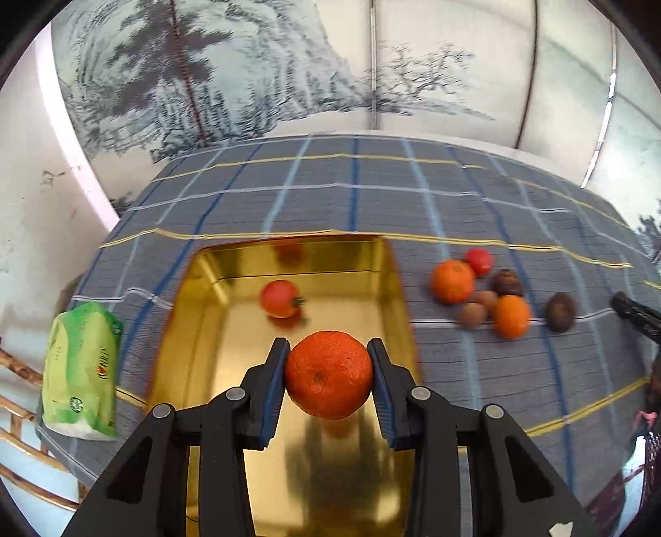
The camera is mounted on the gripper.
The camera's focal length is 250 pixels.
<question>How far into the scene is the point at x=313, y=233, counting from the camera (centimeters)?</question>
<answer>The range from the camera to the point at x=313, y=233 is 28.8 centimeters.</answer>
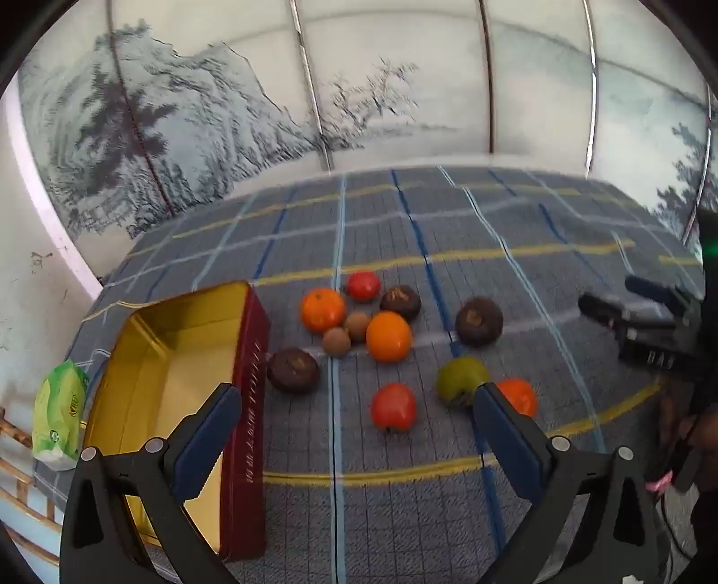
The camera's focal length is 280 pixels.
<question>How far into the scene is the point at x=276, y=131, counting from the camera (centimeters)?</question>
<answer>The range from the camera to the point at x=276, y=131 is 58.3 centimeters.</answer>
